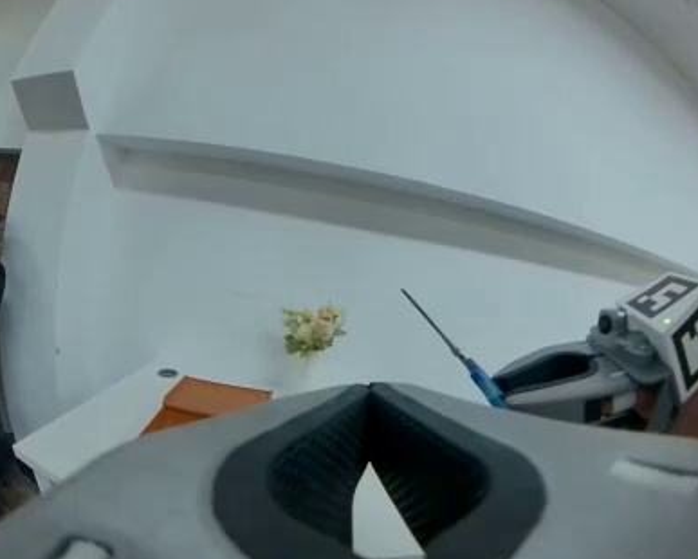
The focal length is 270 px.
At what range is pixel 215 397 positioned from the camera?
0.640 metres

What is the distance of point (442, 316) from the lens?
946 mm

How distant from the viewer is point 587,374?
0.160 meters

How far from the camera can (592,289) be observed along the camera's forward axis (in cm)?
99.4

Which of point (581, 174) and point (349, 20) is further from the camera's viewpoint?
point (581, 174)

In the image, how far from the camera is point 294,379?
0.925 m

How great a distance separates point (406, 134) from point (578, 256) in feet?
3.118

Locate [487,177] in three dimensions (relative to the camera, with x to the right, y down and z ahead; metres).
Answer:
(0.438, -0.320, 0.758)

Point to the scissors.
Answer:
(448,347)

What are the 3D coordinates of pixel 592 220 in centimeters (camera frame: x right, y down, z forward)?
(92.9, -21.0, 79.8)

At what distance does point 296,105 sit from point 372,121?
0.231 m

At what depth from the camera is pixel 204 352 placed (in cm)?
89.7

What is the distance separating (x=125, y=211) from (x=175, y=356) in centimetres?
56.1

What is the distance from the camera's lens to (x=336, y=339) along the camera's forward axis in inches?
36.54

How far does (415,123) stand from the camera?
2.395ft

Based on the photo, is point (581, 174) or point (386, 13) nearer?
point (386, 13)

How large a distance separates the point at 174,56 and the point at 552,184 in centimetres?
139.3
